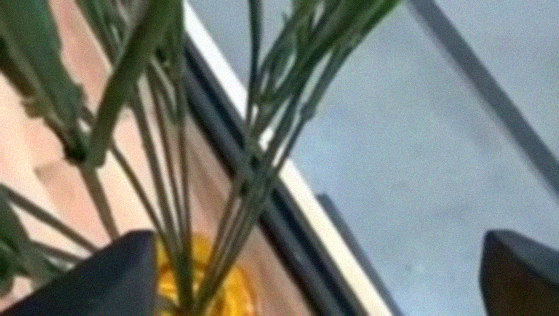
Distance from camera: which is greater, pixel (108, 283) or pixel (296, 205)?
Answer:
pixel (296, 205)
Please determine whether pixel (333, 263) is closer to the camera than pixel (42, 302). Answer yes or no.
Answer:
no
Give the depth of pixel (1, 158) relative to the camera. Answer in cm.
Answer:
36.0
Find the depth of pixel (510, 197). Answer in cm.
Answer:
154.1
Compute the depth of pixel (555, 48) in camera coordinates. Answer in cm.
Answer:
183.2
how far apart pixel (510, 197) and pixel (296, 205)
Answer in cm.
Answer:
127.1
